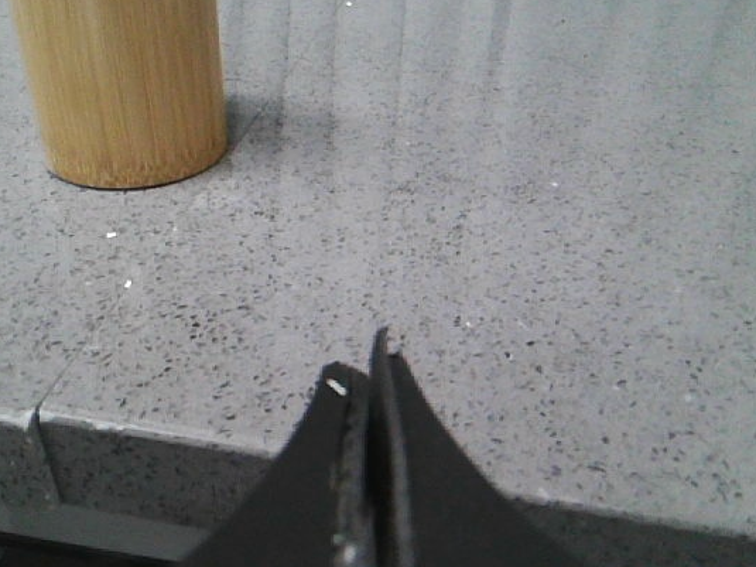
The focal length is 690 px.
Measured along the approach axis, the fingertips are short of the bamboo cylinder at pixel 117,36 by 17.0 centimeters.
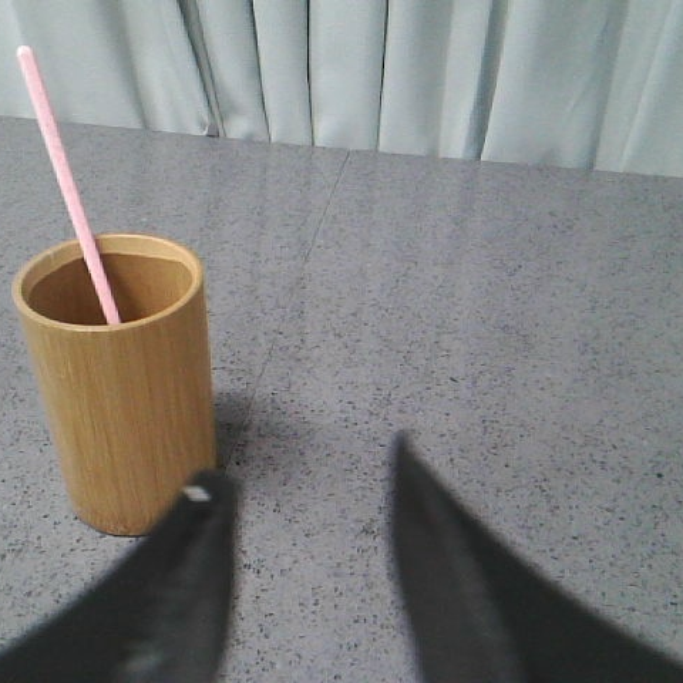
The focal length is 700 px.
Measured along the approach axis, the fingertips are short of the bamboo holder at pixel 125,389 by 17.4 centimeters.
